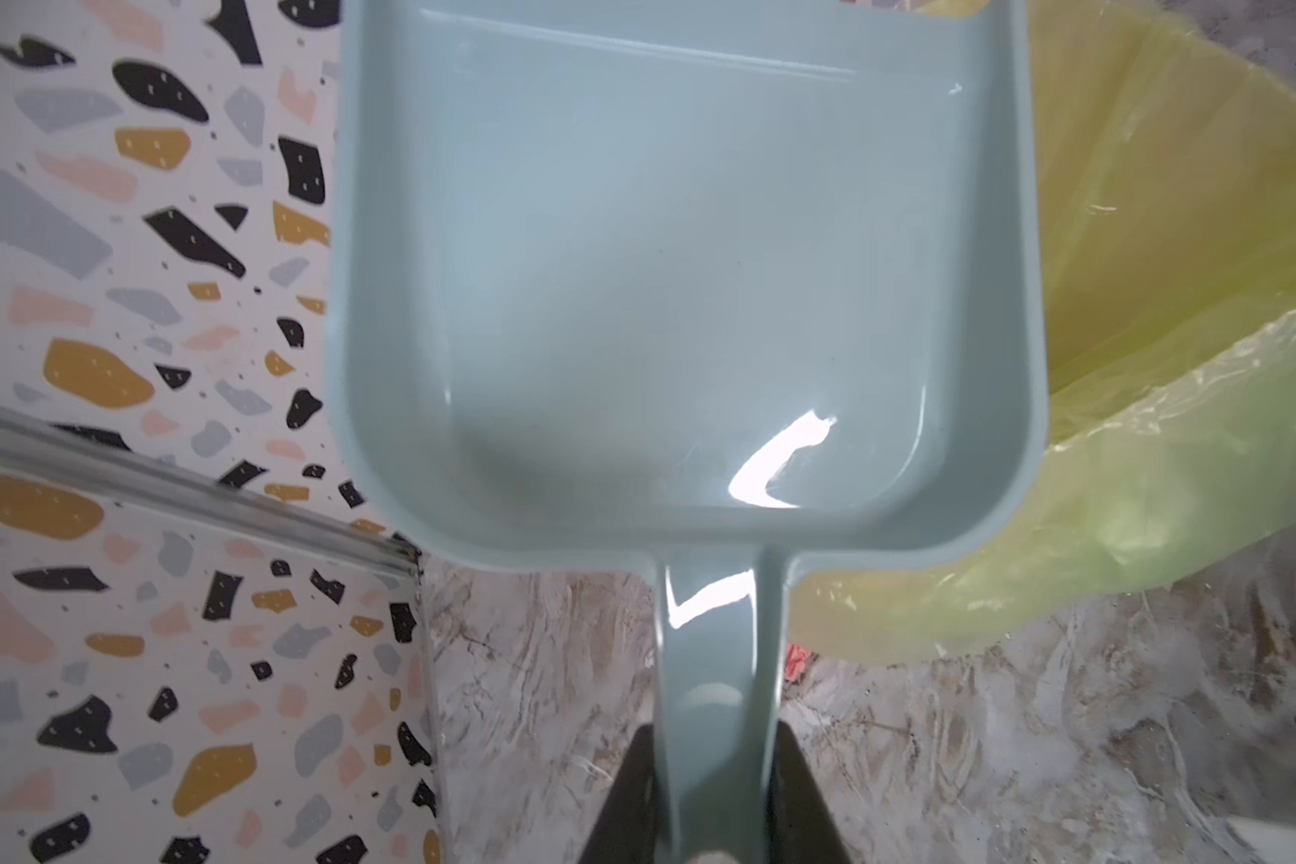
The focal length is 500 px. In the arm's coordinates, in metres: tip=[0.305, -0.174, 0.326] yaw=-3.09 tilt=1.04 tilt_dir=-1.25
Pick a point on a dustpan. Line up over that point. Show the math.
Dustpan: pixel (688, 324)
Spot straight below the gripper: (702, 764)
Gap right in the picture ≈ 0.010 m, ignoring height (the point only appears left of the landing spot because of the viewpoint)
Gap up in the picture ≈ 0.074 m
Picture right, in the arm's axes = (cos(yaw), sin(yaw)) = (cos(-3.09), sin(-3.09)) = (-0.999, -0.052)
Picture up, in the arm's axes = (-sin(yaw), cos(yaw)) = (0.052, -0.999)
Move = gap right · picture right + gap up · picture up = 0.010 · (-0.999, -0.052) + 0.074 · (0.052, -0.999) = (-0.006, -0.074) m
Target = tip + move = (0.305, -0.174) + (-0.006, -0.074) = (0.299, -0.248) m
Distance to move = √((-0.006)² + (-0.074)²) = 0.074 m
Lined up to begin with (within 0.02 m)? 0.074 ≥ 0.02, so no
